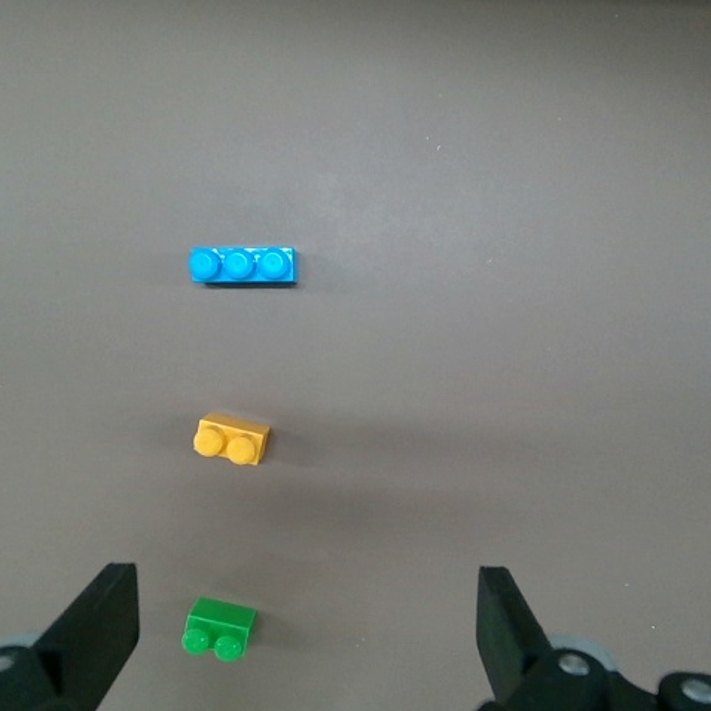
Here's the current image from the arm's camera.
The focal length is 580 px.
Q1. If a level laser beam moves upward across the image from its bottom, which of the blue brick at (243, 265) or the green brick at (222, 626) does it cross first?
A. the blue brick B. the green brick
A1. B

Q2. Turn the image a quarter turn anticlockwise: which of the blue brick at (243, 265) or the green brick at (222, 626) is then nearer the left-hand edge?
A. the blue brick B. the green brick
A2. A

Q3. Where should a robot be, left or right of the blue brick at (243, 265), to push it away from the side edge of the picture it's nearest?
A. left B. right
A3. A

